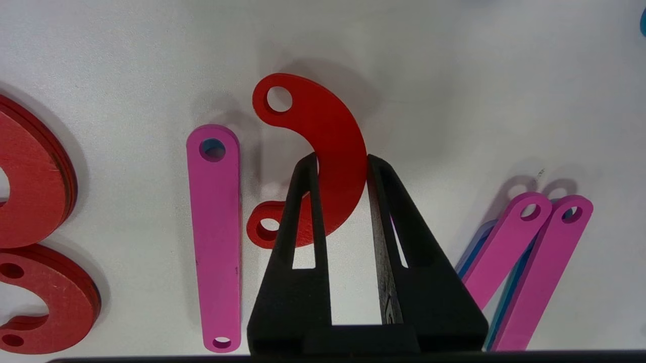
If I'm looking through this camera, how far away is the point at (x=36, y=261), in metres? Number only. 0.144
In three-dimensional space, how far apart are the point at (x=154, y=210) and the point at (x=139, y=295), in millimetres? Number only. 54
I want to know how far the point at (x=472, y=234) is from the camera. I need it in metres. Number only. 0.167
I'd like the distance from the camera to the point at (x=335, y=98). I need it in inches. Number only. 4.6
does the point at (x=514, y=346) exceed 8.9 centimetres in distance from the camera yes
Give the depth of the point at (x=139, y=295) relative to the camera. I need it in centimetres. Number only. 16.8
